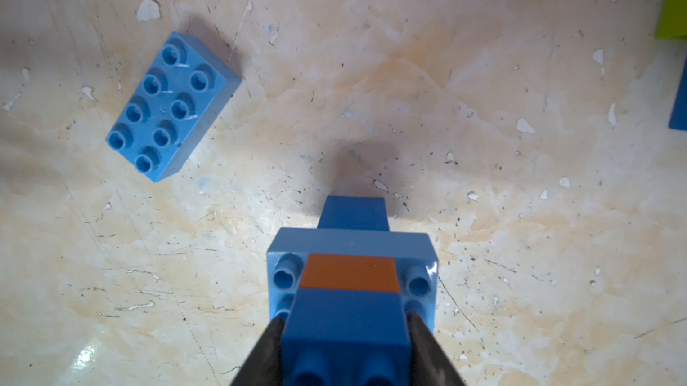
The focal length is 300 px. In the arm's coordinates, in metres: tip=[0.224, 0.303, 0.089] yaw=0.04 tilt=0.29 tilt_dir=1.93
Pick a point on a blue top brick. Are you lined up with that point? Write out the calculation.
Blue top brick: pixel (344, 348)
Going straight down, the gripper lands at: (345, 332)
Offset right in the picture ≈ 0.001 m
Offset up in the picture ≈ 0.011 m, after correcting for the viewing angle (in raw pixels, the point is below the landing spot)
Picture right, in the arm's axes = (cos(yaw), sin(yaw)) = (cos(0.04), sin(0.04)) = (0.999, 0.040)
Picture up, in the arm's axes = (-sin(yaw), cos(yaw)) = (-0.040, 0.999)
Move = offset right × picture right + offset up × picture up = 0.001 × (0.999, 0.040) + 0.011 × (-0.040, 0.999) = (0.001, 0.011) m
New position = tip + move = (0.224, 0.303) + (0.001, 0.011) = (0.225, 0.314) m
Length of the move = √(0.001² + 0.011²) = 0.011 m
Lined up (within 0.02 m)? 0.011 < 0.02, so yes
